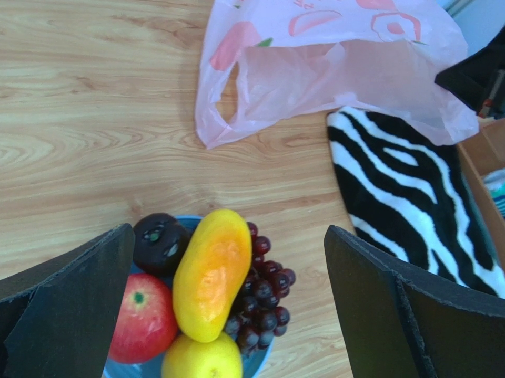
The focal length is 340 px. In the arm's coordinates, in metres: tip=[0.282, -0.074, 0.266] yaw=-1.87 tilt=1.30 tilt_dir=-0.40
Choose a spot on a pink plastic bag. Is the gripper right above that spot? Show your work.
Pink plastic bag: at (329, 54)
Going straight down, the gripper lands at: (161, 287)
Error right in the picture: about 0.199 m
Error up in the picture: about 0.324 m
Picture right, in the arm's axes = (cos(yaw), sin(yaw)) = (cos(-1.87), sin(-1.87)) = (-0.295, -0.956)
Picture up, in the arm's axes = (-sin(yaw), cos(yaw)) = (0.956, -0.295)
Move = error right * picture right + error up * picture up = 0.199 * (-0.295, -0.956) + 0.324 * (0.956, -0.295) = (0.251, -0.286) m
Target = tip + move = (0.282, -0.074) + (0.251, -0.286) = (0.533, -0.360) m
Length of the move = sqrt(0.251^2 + (-0.286)^2) = 0.381 m
Lined up (within 0.02 m)? 0.381 >= 0.02, so no
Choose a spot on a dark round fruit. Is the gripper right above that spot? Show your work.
Dark round fruit: at (261, 243)
Going straight down, the gripper lands at: (161, 287)
Error right in the picture: about 0.104 m
Error up in the picture: about 0.053 m
Picture right, in the arm's axes = (cos(yaw), sin(yaw)) = (cos(-1.87), sin(-1.87)) = (-0.295, -0.956)
Picture up, in the arm's axes = (-sin(yaw), cos(yaw)) = (0.956, -0.295)
Move = error right * picture right + error up * picture up = 0.104 * (-0.295, -0.956) + 0.053 * (0.956, -0.295) = (0.020, -0.115) m
Target = tip + move = (0.282, -0.074) + (0.020, -0.115) = (0.302, -0.189) m
Length of the move = sqrt(0.020^2 + (-0.115)^2) = 0.117 m
Lined up (within 0.02 m)? 0.117 >= 0.02, so no
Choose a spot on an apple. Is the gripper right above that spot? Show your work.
Apple: at (147, 327)
Going straight down, the gripper lands at: (161, 287)
Error right in the picture: about -0.008 m
Error up in the picture: about -0.034 m
Picture right, in the arm's axes = (cos(yaw), sin(yaw)) = (cos(-1.87), sin(-1.87)) = (-0.295, -0.956)
Picture up, in the arm's axes = (-sin(yaw), cos(yaw)) = (0.956, -0.295)
Move = error right * picture right + error up * picture up = -0.008 * (-0.295, -0.956) + (-0.034) * (0.956, -0.295) = (-0.030, 0.018) m
Target = tip + move = (0.282, -0.074) + (-0.030, 0.018) = (0.252, -0.056) m
Length of the move = sqrt((-0.030)^2 + 0.018^2) = 0.035 m
Lined up (within 0.02 m)? 0.035 >= 0.02, so no
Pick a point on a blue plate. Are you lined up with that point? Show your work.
Blue plate: at (252, 364)
Going straight down, the gripper lands at: (161, 287)
Error right in the picture: about 0.115 m
Error up in the picture: about -0.067 m
Picture right, in the arm's axes = (cos(yaw), sin(yaw)) = (cos(-1.87), sin(-1.87)) = (-0.295, -0.956)
Picture up, in the arm's axes = (-sin(yaw), cos(yaw)) = (0.956, -0.295)
Move = error right * picture right + error up * picture up = 0.115 * (-0.295, -0.956) + (-0.067) * (0.956, -0.295) = (-0.098, -0.090) m
Target = tip + move = (0.282, -0.074) + (-0.098, -0.090) = (0.184, -0.164) m
Length of the move = sqrt((-0.098)^2 + (-0.090)^2) = 0.133 m
Lined up (within 0.02 m)? 0.133 >= 0.02, so no
